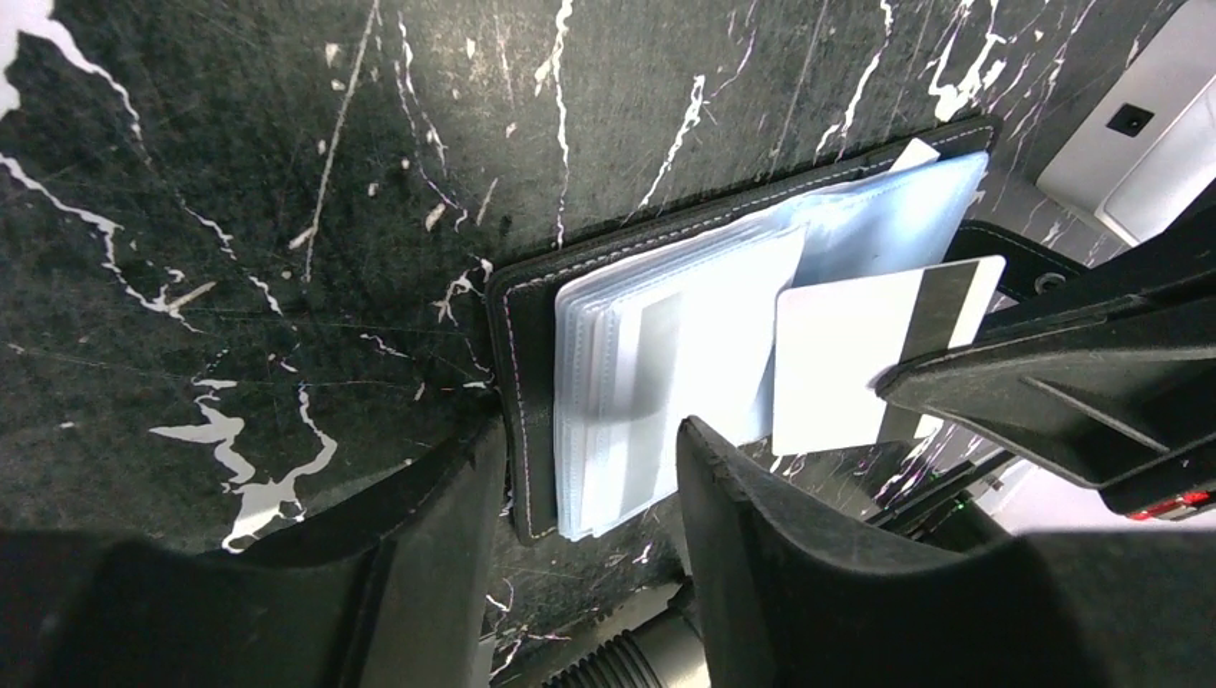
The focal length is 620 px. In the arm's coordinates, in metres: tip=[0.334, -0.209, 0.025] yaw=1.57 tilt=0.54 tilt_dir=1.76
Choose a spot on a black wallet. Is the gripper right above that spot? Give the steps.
Black wallet: at (524, 373)
Spot straight below the gripper: (586, 423)
Gap right in the image: about -0.013 m
Gap up in the image: about 0.019 m
Image right, in the arm's axes = (cos(yaw), sin(yaw)) = (cos(1.57), sin(1.57)) = (0.001, 1.000)
Image up, in the arm's axes = (-sin(yaw), cos(yaw)) = (-1.000, 0.001)
Move = gap right * image right + gap up * image up = -0.013 * (0.001, 1.000) + 0.019 * (-1.000, 0.001) = (-0.019, -0.013) m
Goal = tip + move = (0.334, -0.209) + (-0.019, -0.013) = (0.315, -0.222) m
Distance to move = sqrt((-0.019)^2 + (-0.013)^2) = 0.023 m
Lined up (within 0.02 m)? 0.023 >= 0.02, so no
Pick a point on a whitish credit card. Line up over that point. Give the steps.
Whitish credit card: at (848, 366)
Spot straight below the gripper: (586, 423)
Gap right in the image: about 0.079 m
Gap up in the image: about -0.010 m (as if seen from straight overhead; perspective puts the point's pixel above the landing spot)
Image right, in the arm's axes = (cos(yaw), sin(yaw)) = (cos(1.57), sin(1.57)) = (0.001, 1.000)
Image up, in the arm's axes = (-sin(yaw), cos(yaw)) = (-1.000, 0.001)
Move = gap right * image right + gap up * image up = 0.079 * (0.001, 1.000) + (-0.010) * (-1.000, 0.001) = (0.010, 0.079) m
Goal = tip + move = (0.334, -0.209) + (0.010, 0.079) = (0.344, -0.130) m
Distance to move = sqrt(0.010^2 + 0.079^2) = 0.080 m
Lined up already (within 0.02 m)? 0.080 >= 0.02, so no
